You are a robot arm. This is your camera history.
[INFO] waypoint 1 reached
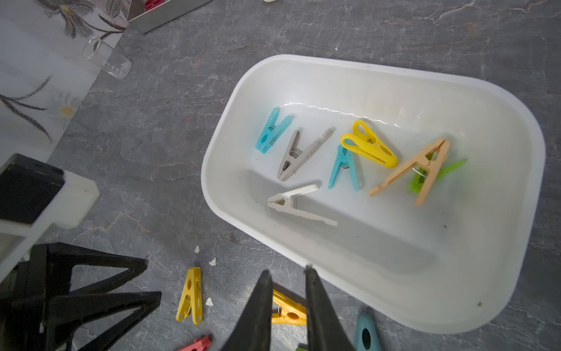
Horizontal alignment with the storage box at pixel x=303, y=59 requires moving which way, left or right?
right
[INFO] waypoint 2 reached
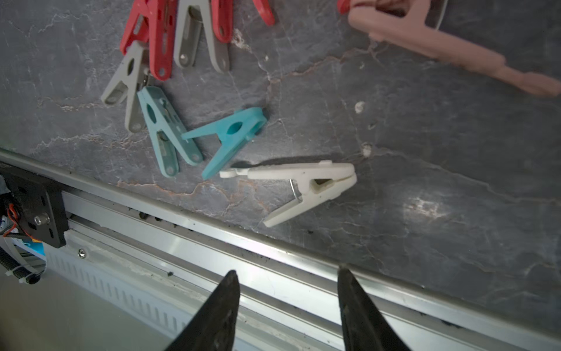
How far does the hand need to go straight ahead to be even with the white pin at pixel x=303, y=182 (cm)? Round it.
3 cm
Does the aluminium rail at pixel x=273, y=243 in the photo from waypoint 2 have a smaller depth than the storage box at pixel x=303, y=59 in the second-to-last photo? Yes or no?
yes
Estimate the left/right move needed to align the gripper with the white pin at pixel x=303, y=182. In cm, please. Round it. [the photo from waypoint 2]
1 cm to the right
